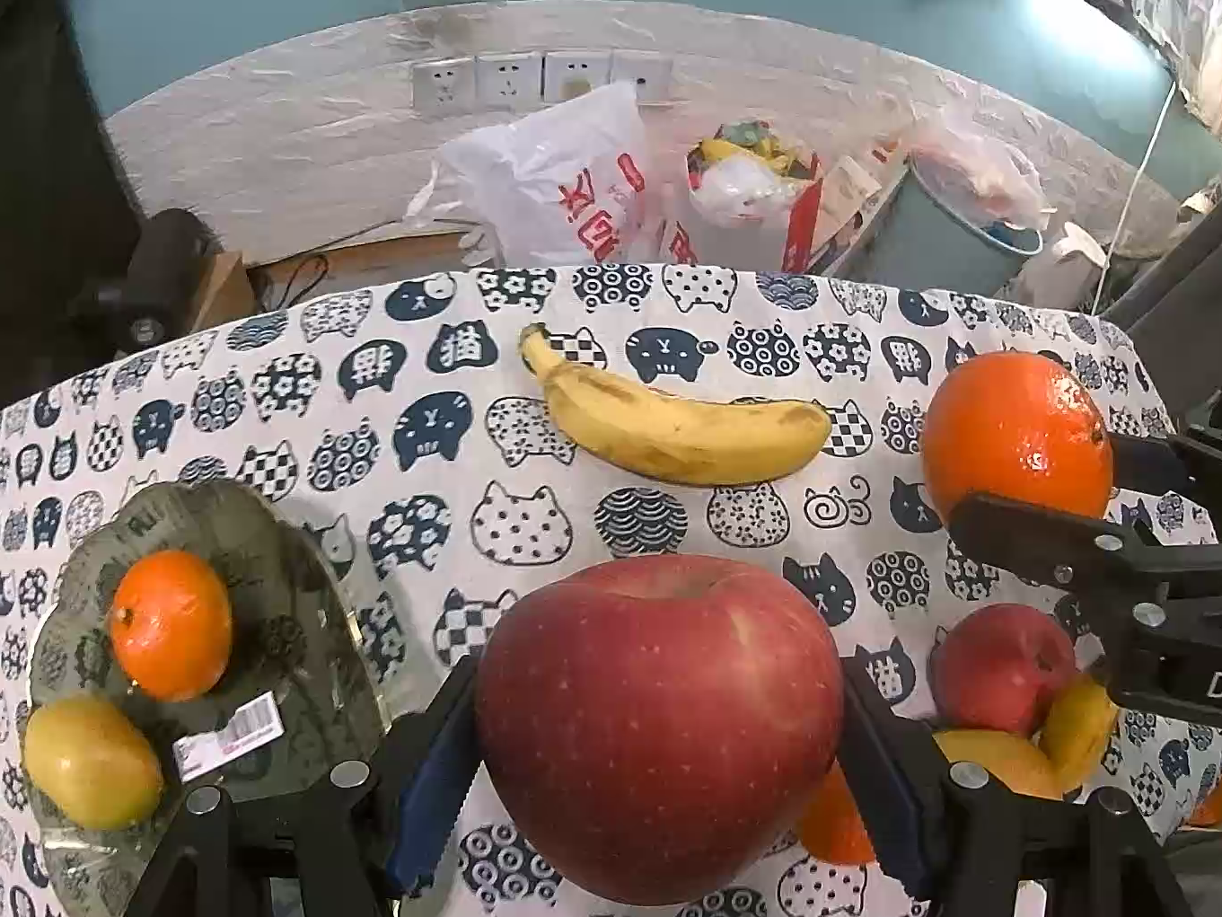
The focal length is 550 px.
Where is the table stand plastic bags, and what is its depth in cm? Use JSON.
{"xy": [561, 182], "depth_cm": 54.6}
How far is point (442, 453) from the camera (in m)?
0.22
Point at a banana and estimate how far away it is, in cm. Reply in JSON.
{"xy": [678, 425], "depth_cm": 22.6}
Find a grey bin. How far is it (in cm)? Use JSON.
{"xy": [956, 236], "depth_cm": 60.0}
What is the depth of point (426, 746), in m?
0.08
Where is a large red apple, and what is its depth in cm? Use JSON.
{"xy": [660, 726], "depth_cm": 7.3}
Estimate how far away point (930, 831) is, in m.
0.06
